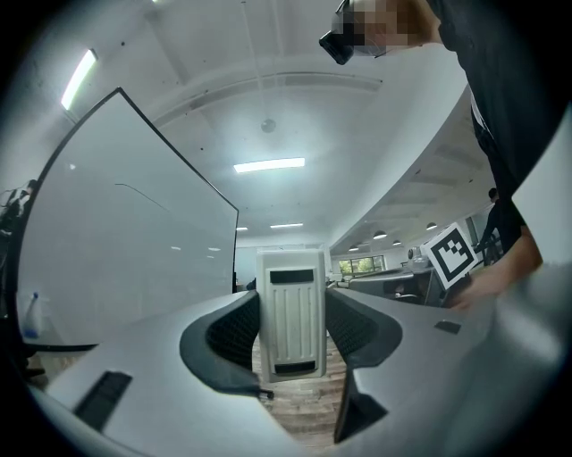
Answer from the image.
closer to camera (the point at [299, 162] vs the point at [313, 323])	point at [313, 323]
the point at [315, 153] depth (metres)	2.749
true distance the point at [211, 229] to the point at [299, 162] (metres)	1.785
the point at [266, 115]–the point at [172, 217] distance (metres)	2.353
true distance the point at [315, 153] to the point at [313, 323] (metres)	3.226
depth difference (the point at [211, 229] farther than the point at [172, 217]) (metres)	0.305
